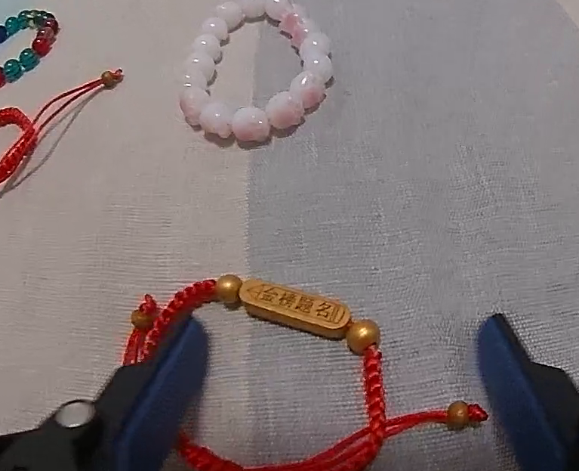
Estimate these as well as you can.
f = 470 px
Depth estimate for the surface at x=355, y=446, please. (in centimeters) 9.9 centimeters.
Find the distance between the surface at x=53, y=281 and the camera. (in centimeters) 13.3 centimeters, roughly.
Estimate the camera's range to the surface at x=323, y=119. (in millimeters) Roughly 155 millimeters from the viewpoint.
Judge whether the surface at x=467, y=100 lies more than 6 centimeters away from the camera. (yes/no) yes
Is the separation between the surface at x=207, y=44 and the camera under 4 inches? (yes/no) no
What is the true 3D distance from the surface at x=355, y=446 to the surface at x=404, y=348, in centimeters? Around 2.8 centimeters, point to point.
